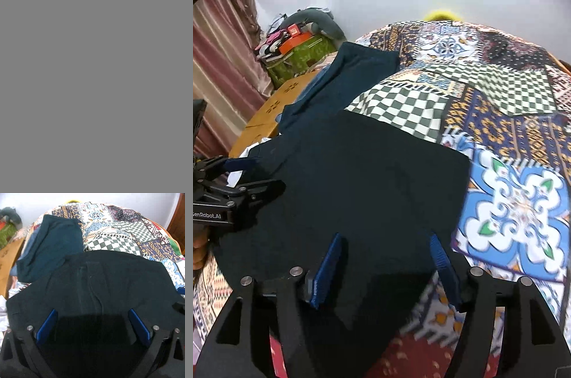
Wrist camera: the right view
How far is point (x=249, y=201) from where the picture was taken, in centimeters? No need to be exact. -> 13 cm
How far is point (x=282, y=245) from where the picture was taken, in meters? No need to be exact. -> 0.13 m
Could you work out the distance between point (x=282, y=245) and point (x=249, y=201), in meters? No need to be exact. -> 0.05 m
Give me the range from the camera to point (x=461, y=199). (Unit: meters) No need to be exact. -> 0.13 m
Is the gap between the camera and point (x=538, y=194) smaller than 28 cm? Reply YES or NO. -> YES
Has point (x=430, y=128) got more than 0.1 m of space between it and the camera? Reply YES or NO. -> YES
